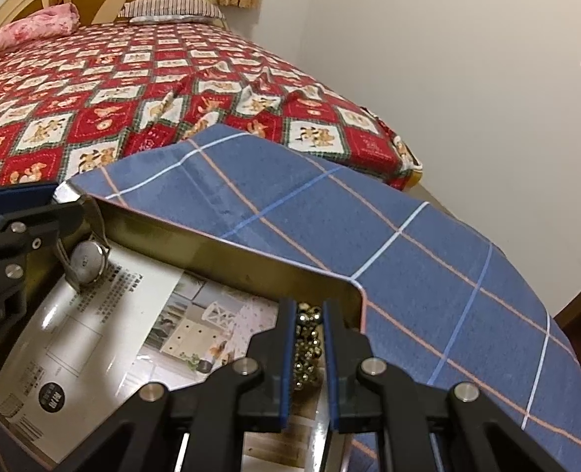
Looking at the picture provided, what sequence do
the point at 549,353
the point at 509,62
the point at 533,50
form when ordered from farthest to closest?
the point at 509,62 > the point at 533,50 > the point at 549,353

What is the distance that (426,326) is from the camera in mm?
203

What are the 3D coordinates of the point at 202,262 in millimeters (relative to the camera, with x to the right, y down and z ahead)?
(-57, 17, 189)

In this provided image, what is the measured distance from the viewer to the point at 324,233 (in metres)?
0.253

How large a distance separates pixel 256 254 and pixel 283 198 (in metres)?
0.109

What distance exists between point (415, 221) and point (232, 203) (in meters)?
0.177

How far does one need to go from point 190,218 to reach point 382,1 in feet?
5.722

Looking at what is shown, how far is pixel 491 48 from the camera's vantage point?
85.7 cm

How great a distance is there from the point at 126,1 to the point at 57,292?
6.917 feet

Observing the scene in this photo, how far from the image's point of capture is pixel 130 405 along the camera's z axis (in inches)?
2.35

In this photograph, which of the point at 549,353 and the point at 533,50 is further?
the point at 533,50

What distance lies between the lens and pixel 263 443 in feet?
0.424

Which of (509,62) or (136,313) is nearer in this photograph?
(136,313)

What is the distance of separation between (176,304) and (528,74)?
4.271 feet

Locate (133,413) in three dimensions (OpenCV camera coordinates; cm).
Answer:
(-3.9, 4.3, 5.7)

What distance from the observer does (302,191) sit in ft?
0.909

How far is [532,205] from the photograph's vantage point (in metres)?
0.896

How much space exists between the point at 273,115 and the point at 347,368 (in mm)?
389

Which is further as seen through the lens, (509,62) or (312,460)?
(509,62)

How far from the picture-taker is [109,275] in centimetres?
18.3

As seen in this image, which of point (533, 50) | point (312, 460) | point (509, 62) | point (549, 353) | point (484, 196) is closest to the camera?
point (312, 460)

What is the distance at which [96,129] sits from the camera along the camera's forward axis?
312 millimetres

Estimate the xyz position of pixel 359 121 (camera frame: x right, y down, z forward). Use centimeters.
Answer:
(12.2, -20.4, 50.3)
